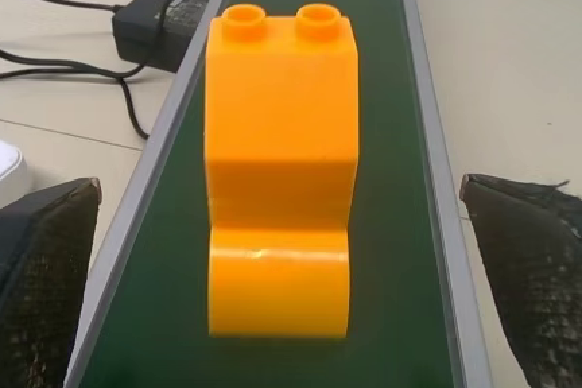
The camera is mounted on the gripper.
- the block size along longest axis: 71 millimetres.
- object width the block: 29 millimetres.
- the block observed depth: 102 millimetres.
